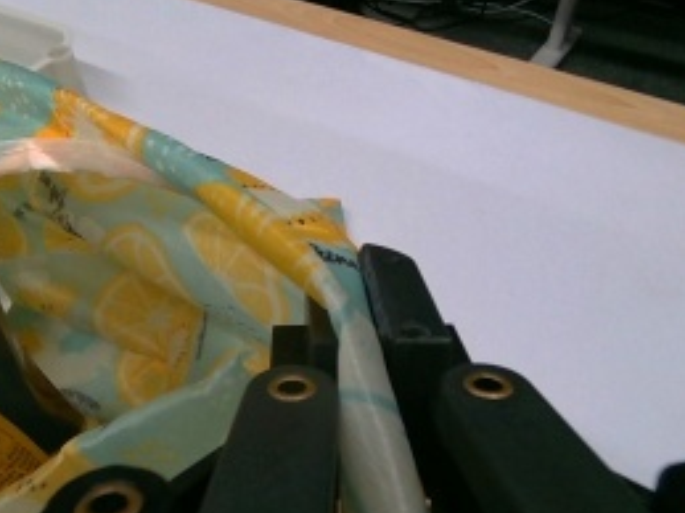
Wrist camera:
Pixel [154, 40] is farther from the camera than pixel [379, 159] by 8.3cm.
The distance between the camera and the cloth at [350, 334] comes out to 8.3cm.
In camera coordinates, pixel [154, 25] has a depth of 41.4cm.
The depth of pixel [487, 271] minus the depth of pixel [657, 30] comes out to -146.1cm.
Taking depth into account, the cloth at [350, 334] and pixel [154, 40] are 38.0cm apart.
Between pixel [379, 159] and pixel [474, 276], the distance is 9.0cm.
